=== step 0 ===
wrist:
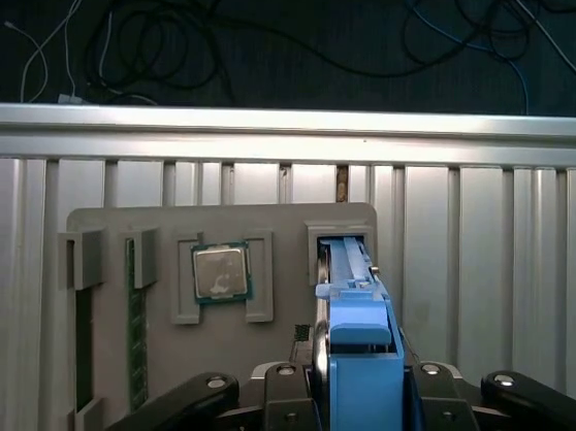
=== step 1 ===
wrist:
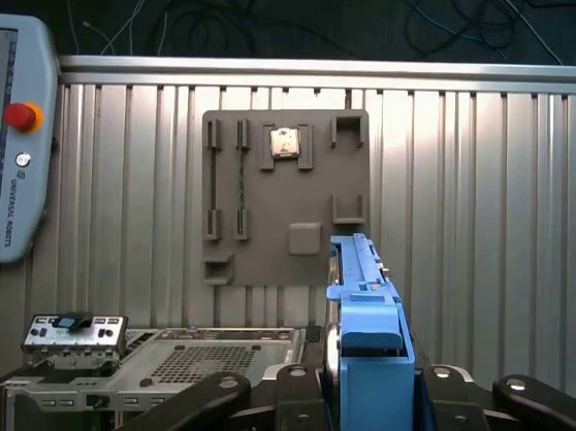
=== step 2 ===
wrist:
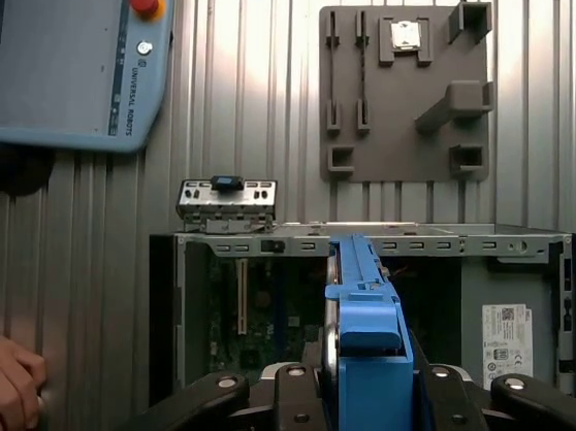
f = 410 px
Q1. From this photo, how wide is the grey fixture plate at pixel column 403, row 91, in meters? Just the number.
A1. 0.20

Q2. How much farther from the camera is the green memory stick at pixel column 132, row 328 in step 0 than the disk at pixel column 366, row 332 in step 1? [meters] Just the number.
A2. 0.15

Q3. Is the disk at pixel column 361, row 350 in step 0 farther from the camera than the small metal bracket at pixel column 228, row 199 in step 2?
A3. No.

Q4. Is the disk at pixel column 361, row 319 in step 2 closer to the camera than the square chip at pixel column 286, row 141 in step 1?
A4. Yes.

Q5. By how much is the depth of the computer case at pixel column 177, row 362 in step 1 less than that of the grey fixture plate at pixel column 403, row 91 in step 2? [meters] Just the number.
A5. 0.11

